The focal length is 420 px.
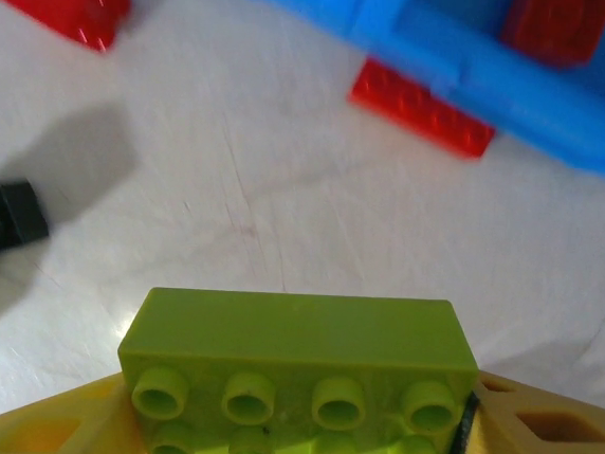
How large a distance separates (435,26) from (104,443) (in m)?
0.146

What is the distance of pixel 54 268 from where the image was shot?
215 millimetres

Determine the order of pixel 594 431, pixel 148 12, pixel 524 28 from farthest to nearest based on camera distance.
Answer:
pixel 148 12
pixel 524 28
pixel 594 431

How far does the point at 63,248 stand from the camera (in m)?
0.213

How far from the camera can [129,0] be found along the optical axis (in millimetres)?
186

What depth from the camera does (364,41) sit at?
0.514ft

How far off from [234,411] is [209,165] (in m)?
0.148

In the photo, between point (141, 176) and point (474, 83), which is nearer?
point (474, 83)

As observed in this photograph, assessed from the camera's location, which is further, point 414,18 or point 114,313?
point 114,313

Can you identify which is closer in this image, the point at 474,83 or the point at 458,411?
the point at 458,411

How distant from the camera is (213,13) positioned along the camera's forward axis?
0.190 meters

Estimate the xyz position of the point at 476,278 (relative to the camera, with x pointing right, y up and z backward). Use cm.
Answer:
(8.8, -2.6, -21.2)

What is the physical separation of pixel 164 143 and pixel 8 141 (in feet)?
0.260

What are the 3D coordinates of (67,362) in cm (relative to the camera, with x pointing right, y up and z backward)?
(-13.2, -7.6, -22.5)

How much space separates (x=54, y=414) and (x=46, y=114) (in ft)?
0.586

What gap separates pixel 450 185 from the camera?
0.204 metres

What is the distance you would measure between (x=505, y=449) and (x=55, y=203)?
0.219 metres

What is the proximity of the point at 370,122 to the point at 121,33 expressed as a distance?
4.89 inches

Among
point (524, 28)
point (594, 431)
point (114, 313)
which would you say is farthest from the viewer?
point (114, 313)

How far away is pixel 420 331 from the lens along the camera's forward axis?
0.079 m

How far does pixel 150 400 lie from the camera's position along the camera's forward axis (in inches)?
2.95

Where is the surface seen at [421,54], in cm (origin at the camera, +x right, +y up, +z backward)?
(4.0, 5.8, -14.1)

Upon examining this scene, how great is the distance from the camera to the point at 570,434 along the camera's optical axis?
0.070 metres
